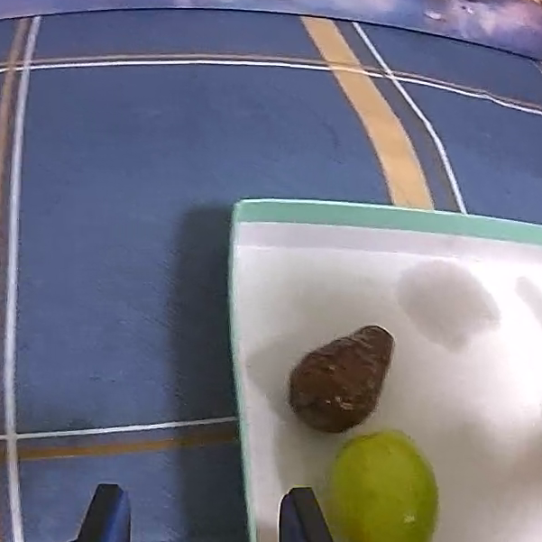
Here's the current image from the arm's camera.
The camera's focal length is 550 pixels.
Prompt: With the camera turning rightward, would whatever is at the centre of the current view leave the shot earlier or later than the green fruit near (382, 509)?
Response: Earlier

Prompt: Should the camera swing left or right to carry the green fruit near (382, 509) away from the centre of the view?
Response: Left

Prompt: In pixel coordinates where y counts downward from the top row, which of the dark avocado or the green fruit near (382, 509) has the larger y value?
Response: The green fruit

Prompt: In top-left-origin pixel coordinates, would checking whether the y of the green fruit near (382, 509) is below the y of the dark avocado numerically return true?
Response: No

